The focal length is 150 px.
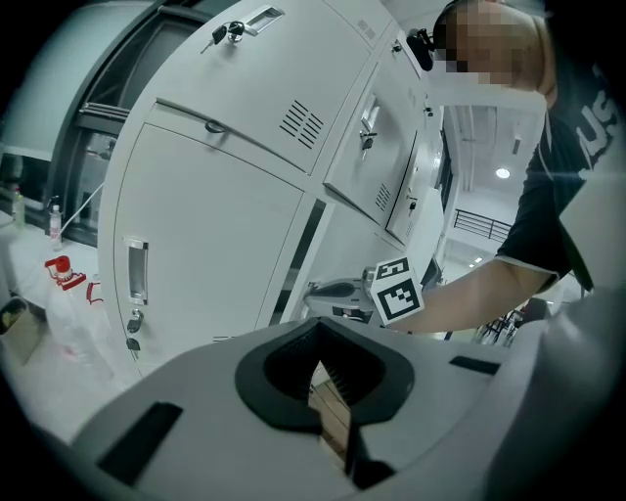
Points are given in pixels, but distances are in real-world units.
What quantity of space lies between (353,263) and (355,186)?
0.211m

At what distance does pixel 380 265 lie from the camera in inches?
9.65

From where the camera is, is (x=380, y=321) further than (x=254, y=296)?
No

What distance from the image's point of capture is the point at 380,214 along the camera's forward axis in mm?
418

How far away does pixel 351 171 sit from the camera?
0.288 meters

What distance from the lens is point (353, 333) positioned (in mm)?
79

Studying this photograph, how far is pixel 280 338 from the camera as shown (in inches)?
2.95

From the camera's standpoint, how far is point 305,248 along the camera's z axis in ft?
0.986

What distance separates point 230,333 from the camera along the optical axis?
261 millimetres

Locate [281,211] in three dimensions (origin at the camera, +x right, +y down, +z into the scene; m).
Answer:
(-0.055, -0.065, 0.244)

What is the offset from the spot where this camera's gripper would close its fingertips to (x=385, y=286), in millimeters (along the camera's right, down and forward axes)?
(89, -5, 74)

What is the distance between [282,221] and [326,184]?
0.113 m

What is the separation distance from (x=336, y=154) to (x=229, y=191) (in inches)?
8.29

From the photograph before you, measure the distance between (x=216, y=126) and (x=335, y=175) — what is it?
0.708ft

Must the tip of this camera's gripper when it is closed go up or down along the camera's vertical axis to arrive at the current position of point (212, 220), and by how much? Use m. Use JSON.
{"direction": "up", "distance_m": 0.096}

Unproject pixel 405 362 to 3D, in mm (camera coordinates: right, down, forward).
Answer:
(40, 49, 49)

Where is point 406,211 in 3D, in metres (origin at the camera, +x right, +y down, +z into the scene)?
(0.349, -0.144, 0.494)

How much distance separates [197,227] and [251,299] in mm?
164

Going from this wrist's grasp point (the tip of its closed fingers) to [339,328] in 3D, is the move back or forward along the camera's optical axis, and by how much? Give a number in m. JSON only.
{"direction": "back", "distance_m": 0.024}

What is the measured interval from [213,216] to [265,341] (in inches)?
7.60

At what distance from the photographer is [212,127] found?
14.1 centimetres

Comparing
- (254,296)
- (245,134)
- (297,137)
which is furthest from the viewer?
(254,296)

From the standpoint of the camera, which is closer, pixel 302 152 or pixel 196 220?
pixel 196 220

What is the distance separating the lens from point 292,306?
0.276 meters

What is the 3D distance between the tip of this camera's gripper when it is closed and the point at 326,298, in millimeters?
142

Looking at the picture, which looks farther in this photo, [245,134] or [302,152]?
[302,152]

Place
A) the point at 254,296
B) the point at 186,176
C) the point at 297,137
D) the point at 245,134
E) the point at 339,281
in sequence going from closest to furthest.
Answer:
the point at 186,176 → the point at 245,134 → the point at 297,137 → the point at 254,296 → the point at 339,281
